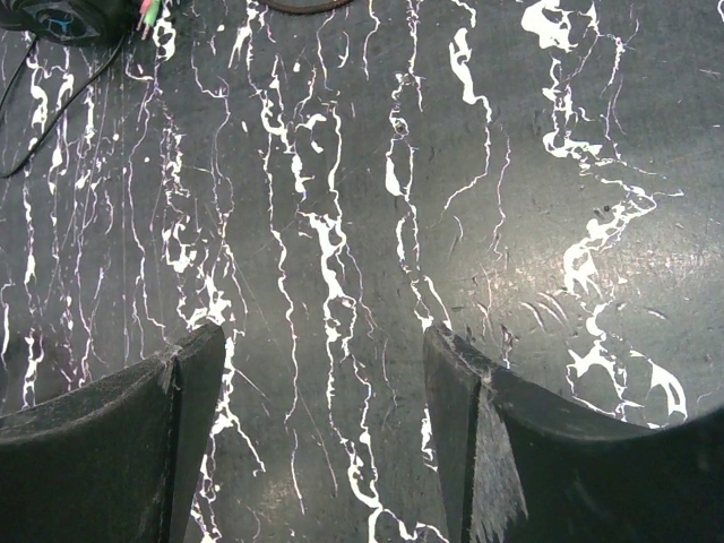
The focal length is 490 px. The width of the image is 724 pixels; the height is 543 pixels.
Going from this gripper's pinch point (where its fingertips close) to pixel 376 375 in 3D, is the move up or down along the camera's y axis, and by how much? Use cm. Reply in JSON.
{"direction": "down", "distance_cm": 4.6}

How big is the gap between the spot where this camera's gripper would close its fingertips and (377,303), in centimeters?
16.9

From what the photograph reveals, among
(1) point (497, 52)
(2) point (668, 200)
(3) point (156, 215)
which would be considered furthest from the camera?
(3) point (156, 215)

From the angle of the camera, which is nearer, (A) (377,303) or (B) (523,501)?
(B) (523,501)

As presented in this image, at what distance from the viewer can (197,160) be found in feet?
1.288

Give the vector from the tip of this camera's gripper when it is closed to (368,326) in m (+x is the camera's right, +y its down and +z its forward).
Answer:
(0.017, 0.016, 0.169)

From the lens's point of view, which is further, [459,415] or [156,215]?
[156,215]

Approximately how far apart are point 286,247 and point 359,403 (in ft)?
0.393

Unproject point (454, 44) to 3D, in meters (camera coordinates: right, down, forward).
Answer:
(0.059, -0.147, 0.319)

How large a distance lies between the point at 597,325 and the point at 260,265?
0.729 feet

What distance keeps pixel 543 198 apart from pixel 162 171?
301 millimetres

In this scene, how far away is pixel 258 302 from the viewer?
0.352 m

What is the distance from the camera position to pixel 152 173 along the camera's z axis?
41.1 centimetres

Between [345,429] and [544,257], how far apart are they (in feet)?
0.530

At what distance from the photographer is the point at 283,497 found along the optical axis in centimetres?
32.5

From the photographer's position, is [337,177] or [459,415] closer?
[459,415]

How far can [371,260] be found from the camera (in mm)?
323

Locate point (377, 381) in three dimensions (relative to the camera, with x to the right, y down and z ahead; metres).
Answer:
(0.009, 0.070, 0.310)

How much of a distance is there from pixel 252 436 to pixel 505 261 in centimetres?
20.7

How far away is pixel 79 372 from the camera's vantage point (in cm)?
41.5

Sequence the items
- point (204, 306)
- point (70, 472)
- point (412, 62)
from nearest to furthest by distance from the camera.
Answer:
point (70, 472), point (412, 62), point (204, 306)

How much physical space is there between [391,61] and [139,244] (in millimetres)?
250

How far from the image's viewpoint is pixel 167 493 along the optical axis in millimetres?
99

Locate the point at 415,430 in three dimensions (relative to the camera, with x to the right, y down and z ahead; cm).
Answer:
(3.2, 9.6, 29.7)

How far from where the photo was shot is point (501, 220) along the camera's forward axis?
293 mm

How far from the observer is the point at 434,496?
0.287m

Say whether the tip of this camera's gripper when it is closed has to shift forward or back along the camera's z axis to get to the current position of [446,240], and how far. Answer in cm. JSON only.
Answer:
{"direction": "forward", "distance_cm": 15.6}
